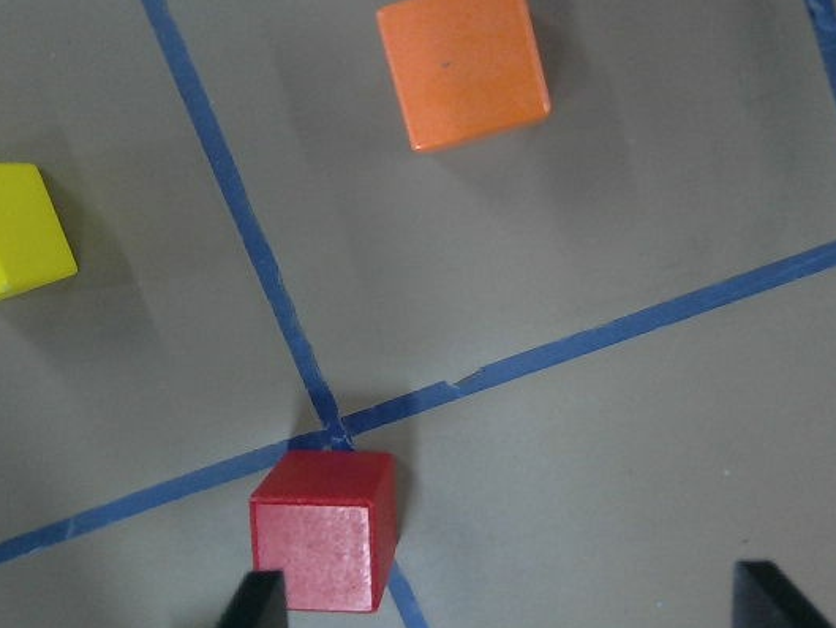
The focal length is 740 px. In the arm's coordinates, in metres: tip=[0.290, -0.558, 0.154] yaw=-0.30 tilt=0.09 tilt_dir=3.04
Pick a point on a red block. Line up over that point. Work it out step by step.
Red block: pixel (323, 506)
Going straight down, the gripper lands at: (509, 401)
Gap right in the image ≈ -0.071 m
Gap up in the image ≈ -0.029 m
Image right, in the arm's axes = (cos(yaw), sin(yaw)) = (cos(-0.30), sin(-0.30)) = (0.955, -0.296)
Image up, in the arm's axes = (-sin(yaw), cos(yaw)) = (0.296, 0.955)
Move = gap right × image right + gap up × image up = -0.071 × (0.955, -0.296) + (-0.029) × (0.296, 0.955) = (-0.076, -0.007) m
Goal = tip + move = (0.290, -0.558) + (-0.076, -0.007) = (0.214, -0.565) m
Length of the move = √((-0.076)² + (-0.007)²) = 0.076 m
Lined up already (within 0.02 m)? 0.076 ≥ 0.02, so no
